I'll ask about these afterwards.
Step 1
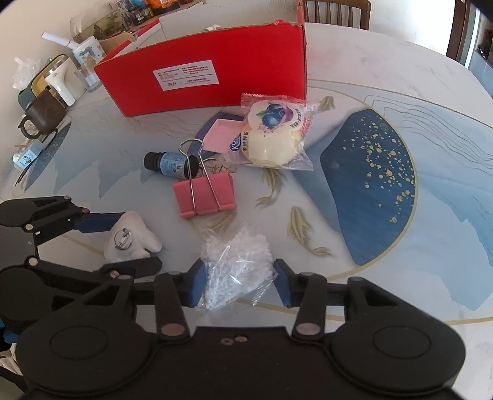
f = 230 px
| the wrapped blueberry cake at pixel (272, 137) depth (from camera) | 17 centimeters. |
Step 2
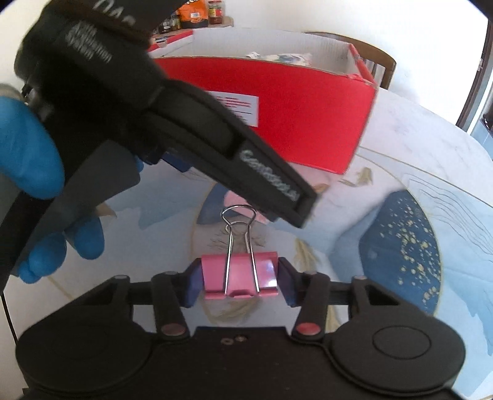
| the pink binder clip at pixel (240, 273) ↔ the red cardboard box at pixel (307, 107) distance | 14 centimeters. |
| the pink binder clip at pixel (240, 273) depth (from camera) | 12 centimeters. |
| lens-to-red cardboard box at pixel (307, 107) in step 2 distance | 17 centimeters. |
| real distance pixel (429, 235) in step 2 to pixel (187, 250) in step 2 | 23 centimeters. |
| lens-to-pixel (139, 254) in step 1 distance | 17 centimeters. |
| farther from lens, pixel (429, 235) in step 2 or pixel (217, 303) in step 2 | Pixel (429, 235) in step 2. |
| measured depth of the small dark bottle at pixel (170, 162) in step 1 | 21 centimeters. |
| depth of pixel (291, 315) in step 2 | 14 centimeters. |
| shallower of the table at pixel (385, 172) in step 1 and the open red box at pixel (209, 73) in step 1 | The table. |
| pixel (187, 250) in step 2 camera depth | 17 centimeters. |
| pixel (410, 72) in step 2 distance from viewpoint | 70 centimeters. |
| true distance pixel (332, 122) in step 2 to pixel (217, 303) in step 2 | 17 centimeters. |
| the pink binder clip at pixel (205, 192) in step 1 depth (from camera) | 19 centimeters. |
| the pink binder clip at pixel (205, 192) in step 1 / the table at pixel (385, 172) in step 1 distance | 17 centimeters. |
